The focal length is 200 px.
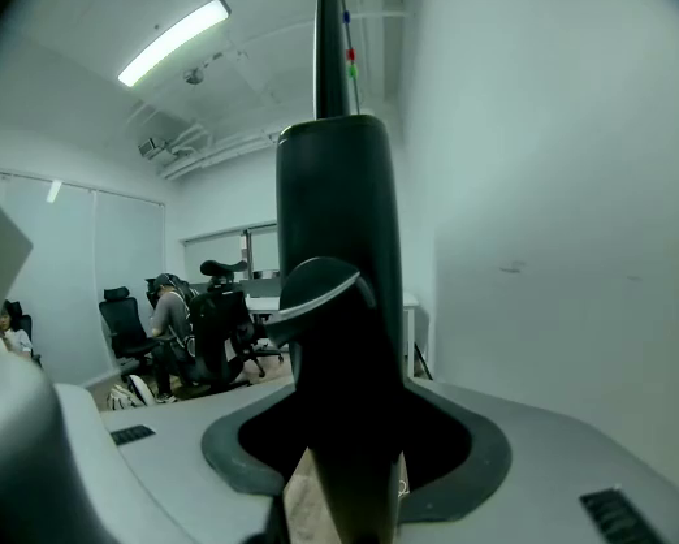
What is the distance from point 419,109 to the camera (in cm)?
132.8

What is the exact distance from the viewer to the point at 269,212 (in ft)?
8.672

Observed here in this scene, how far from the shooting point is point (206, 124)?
2.540 m

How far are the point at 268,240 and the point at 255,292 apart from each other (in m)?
0.757

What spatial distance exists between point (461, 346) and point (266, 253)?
2.611 m

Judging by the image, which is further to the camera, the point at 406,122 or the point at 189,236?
the point at 189,236

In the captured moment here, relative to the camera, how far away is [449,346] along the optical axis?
113.2cm

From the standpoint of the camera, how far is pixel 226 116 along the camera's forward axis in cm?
248.5

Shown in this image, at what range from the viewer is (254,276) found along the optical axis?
2.834 metres

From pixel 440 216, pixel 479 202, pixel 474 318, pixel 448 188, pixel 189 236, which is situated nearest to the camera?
pixel 479 202

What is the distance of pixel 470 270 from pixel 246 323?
194.7 cm

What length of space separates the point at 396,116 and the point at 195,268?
157.65 inches

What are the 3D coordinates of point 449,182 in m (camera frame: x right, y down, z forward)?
(0.640, -0.532, 1.003)

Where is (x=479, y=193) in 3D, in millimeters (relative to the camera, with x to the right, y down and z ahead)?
(587, -340, 688)

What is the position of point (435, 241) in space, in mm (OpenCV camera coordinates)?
(728, -238, 1392)

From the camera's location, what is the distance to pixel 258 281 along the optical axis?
263.0 cm

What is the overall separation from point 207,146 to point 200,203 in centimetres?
96.7

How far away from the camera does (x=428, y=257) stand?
161.8 centimetres

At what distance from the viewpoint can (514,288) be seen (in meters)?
0.508

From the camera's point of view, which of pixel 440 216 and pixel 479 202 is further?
pixel 440 216

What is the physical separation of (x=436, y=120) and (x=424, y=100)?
1.127ft

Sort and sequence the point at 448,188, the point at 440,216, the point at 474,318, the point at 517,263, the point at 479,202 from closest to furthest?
the point at 517,263 < the point at 479,202 < the point at 474,318 < the point at 448,188 < the point at 440,216

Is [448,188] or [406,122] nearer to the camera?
[448,188]
